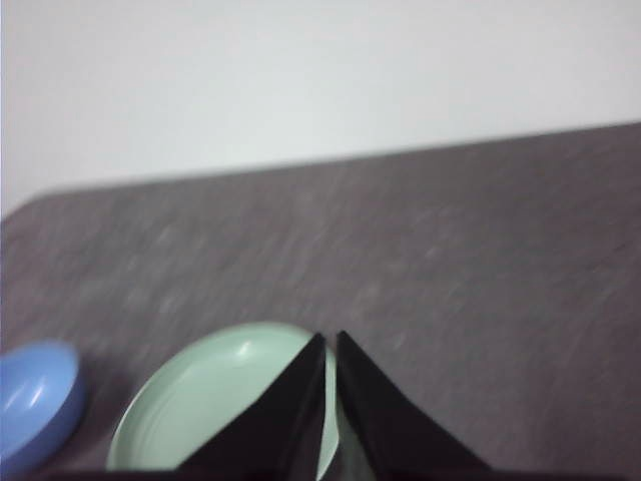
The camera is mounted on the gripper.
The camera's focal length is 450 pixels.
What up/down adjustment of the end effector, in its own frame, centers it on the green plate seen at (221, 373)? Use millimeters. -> 208 millimeters down
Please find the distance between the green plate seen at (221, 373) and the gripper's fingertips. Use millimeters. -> 347 millimeters
